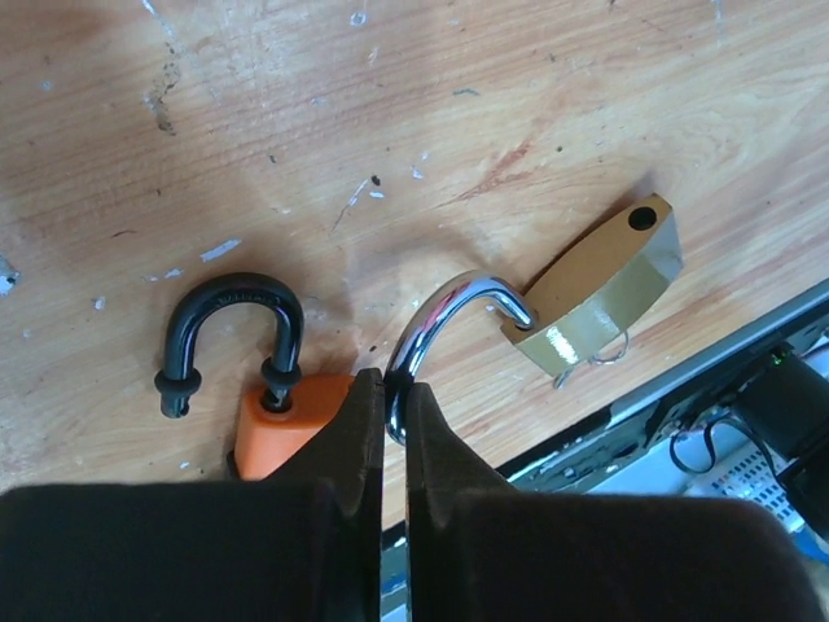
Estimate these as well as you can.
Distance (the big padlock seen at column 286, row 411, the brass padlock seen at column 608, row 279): 11 centimeters
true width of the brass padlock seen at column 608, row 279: 3 centimeters
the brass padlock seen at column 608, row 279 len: 6 centimeters
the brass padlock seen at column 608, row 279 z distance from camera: 18 centimeters
